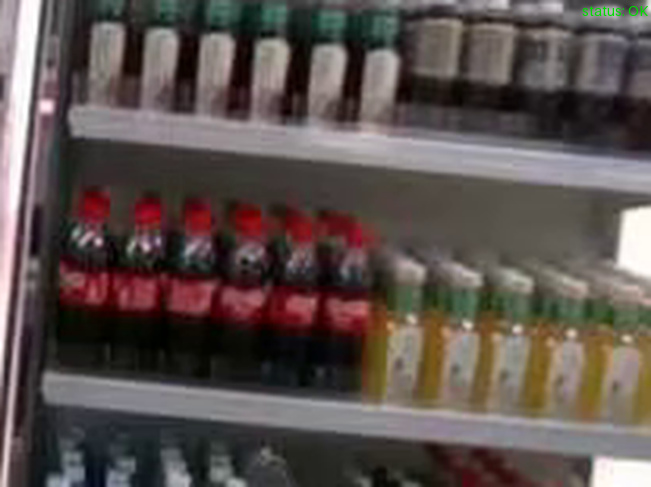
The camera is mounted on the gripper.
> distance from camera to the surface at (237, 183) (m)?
1.69 m.
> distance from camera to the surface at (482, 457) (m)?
1.66 m.
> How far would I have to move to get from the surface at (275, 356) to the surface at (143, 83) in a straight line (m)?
0.41 m.
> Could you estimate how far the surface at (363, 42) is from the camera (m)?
1.46 m.
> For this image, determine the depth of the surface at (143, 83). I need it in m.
1.40 m.
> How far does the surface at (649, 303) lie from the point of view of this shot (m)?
1.50 m.
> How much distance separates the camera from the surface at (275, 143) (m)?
1.40 m.
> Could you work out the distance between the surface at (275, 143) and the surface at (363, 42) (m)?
0.18 m.
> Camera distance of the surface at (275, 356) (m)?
1.43 m.
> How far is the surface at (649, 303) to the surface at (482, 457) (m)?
0.34 m.
